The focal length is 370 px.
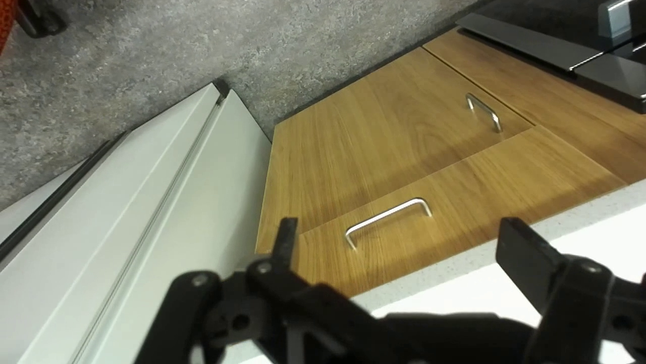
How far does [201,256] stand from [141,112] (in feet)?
2.516

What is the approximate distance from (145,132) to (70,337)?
0.684 m

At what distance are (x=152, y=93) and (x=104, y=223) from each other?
2.459ft

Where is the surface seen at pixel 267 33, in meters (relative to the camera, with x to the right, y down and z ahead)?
(-0.161, -0.424, 1.055)

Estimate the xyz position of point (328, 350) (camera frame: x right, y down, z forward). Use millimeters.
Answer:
(1, 38, 83)

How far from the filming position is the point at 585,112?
474mm

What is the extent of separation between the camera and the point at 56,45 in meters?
1.053

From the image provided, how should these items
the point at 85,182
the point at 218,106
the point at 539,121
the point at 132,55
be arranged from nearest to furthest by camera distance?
the point at 539,121
the point at 85,182
the point at 218,106
the point at 132,55

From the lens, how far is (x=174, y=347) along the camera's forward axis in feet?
0.272

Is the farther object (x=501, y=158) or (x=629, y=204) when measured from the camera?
(x=501, y=158)

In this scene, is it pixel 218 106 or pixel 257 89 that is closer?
pixel 218 106

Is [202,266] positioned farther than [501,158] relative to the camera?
Yes

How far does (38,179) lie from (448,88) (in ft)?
4.340

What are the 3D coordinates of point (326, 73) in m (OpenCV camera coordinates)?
(0.007, -0.329, 1.119)

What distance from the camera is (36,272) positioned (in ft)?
1.551

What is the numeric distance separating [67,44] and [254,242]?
0.831 meters

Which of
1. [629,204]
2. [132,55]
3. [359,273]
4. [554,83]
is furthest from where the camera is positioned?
[132,55]

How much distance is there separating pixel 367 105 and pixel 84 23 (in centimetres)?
82.8

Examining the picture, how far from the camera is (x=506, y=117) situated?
0.549 meters

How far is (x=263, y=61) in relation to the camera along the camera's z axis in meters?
1.093

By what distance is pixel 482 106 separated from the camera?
55.3 centimetres

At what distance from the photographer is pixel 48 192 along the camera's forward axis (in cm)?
98.0

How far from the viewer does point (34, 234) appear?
0.648m
